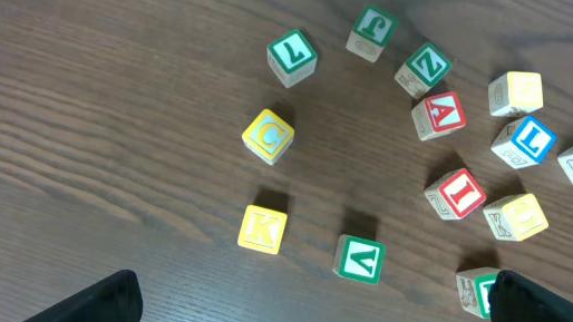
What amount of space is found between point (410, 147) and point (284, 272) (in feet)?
0.488

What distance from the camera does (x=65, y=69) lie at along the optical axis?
31.3 cm

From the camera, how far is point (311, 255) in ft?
0.951

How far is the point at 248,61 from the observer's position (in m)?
0.317

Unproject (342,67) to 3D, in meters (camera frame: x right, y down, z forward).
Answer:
(0.050, -0.083, 0.318)

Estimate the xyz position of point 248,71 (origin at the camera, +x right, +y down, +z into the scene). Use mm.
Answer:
(-32, -77, 315)

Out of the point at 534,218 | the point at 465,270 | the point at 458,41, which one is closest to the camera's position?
the point at 534,218

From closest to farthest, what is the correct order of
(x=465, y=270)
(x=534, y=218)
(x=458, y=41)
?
(x=534, y=218)
(x=465, y=270)
(x=458, y=41)

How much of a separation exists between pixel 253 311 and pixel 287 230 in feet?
0.221

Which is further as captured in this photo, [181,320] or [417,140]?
[417,140]

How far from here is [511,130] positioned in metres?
0.287

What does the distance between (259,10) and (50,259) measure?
0.263 m

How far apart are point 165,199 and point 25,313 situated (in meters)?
0.129

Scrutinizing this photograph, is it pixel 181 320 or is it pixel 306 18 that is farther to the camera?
pixel 306 18

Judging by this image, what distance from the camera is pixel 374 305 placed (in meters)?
0.284

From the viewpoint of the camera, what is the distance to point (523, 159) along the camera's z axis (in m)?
0.284

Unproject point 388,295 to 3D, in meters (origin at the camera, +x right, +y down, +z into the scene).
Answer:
(0.082, 0.109, 0.285)

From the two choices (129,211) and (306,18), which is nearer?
(129,211)

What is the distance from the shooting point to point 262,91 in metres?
0.313

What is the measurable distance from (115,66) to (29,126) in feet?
0.269

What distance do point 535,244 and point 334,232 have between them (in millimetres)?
175

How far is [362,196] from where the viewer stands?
0.979 ft

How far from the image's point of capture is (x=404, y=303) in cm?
28.4
